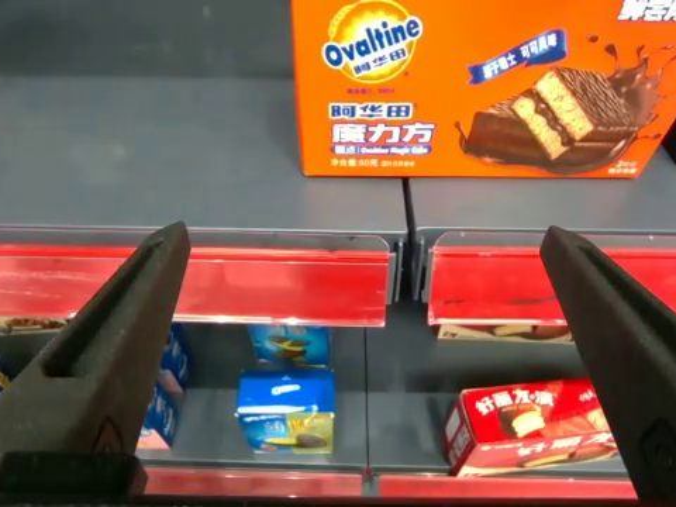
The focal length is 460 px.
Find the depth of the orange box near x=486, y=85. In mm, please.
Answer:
That's 197 mm.
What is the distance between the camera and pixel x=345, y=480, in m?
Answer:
0.534 m from the camera.
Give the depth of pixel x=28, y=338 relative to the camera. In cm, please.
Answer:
60.6 cm or so.
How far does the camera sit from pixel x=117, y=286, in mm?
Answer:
Approximately 93 mm.
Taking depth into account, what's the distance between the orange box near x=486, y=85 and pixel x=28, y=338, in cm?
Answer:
I'd say 65.3 cm.
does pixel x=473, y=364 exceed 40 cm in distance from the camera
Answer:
yes
